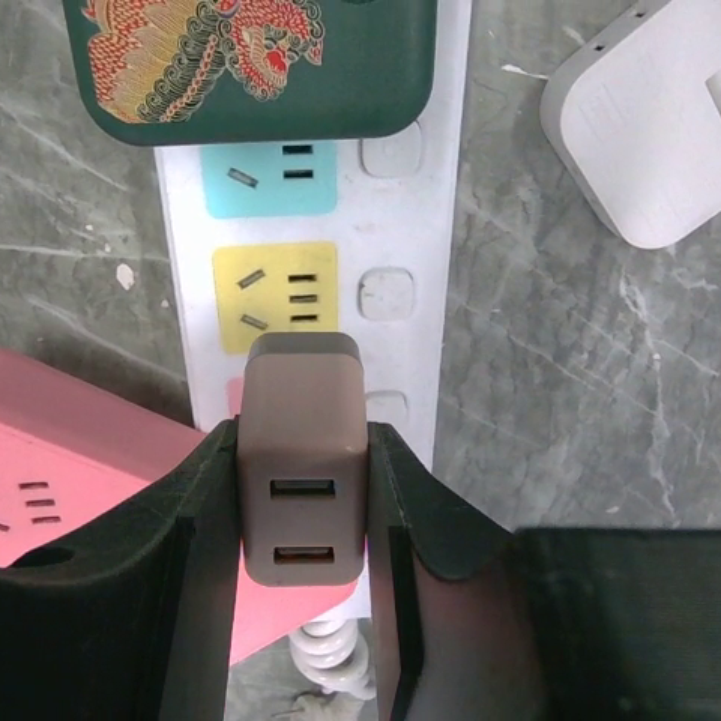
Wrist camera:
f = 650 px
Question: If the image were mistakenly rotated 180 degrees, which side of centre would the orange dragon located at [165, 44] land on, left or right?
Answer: right

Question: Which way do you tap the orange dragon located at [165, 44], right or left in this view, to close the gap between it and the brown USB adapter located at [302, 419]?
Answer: right

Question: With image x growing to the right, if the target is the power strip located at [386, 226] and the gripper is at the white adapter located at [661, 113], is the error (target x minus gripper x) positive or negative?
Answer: negative

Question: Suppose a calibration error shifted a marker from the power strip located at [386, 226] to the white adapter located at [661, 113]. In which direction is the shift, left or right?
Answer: right

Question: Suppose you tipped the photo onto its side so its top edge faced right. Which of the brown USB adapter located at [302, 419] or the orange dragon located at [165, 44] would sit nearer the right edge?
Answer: the orange dragon

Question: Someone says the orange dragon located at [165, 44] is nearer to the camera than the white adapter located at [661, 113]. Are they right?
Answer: yes

